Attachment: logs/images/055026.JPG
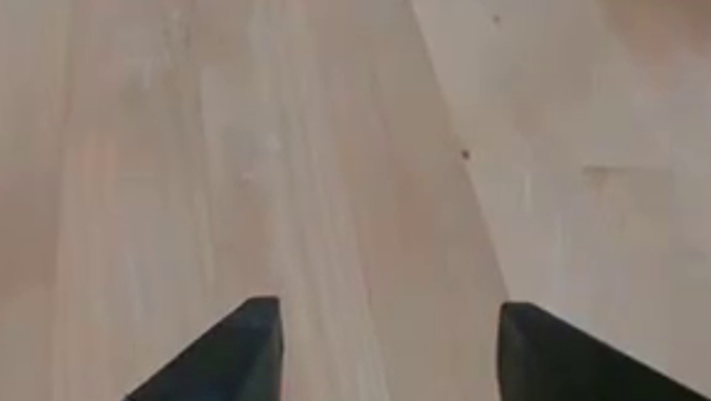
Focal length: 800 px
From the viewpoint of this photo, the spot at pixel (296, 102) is 29.4 cm away.
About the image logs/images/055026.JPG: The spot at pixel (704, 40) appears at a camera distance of 37.1 cm.
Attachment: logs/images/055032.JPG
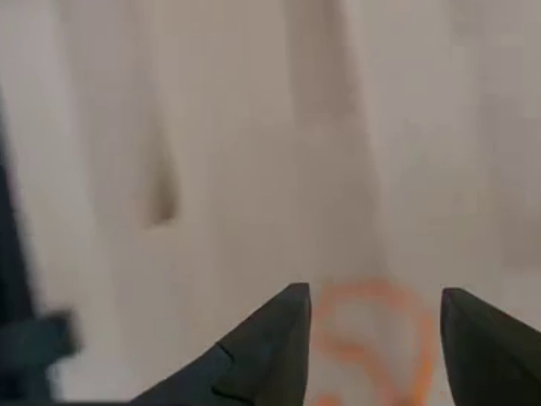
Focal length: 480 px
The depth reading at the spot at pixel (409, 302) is 20.0 cm.
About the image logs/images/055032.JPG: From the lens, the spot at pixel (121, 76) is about 24.3 cm away.
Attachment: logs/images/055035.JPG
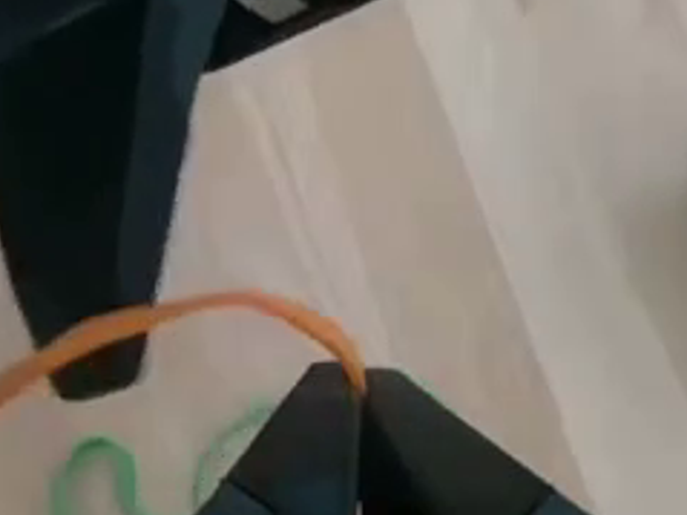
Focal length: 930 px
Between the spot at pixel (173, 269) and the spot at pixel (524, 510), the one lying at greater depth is the spot at pixel (173, 269).
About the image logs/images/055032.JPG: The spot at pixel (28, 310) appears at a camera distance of 26.9 cm.
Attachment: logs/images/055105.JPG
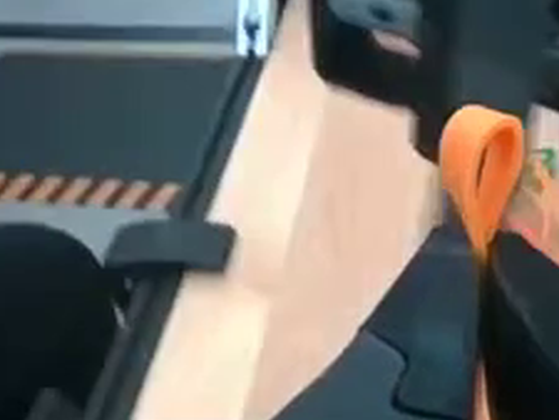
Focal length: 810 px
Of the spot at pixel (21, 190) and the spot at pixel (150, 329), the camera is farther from the spot at pixel (21, 190).
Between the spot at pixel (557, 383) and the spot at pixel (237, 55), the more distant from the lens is the spot at pixel (237, 55).
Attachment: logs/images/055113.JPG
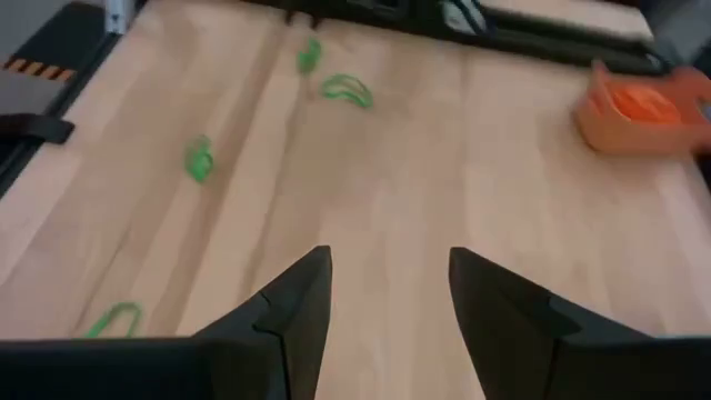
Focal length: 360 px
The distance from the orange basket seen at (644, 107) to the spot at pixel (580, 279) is 23.2 cm.
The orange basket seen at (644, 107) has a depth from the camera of 41.7 cm.
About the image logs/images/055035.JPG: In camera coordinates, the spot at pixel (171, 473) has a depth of 25.8 cm.
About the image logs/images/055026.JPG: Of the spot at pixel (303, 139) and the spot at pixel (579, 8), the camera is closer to the spot at pixel (303, 139).
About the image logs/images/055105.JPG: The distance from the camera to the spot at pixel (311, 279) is 37.3 cm.
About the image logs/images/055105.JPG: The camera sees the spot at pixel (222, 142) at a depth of 44.7 cm.
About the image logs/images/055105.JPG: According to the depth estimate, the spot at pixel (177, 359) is 35.7 cm from the camera.
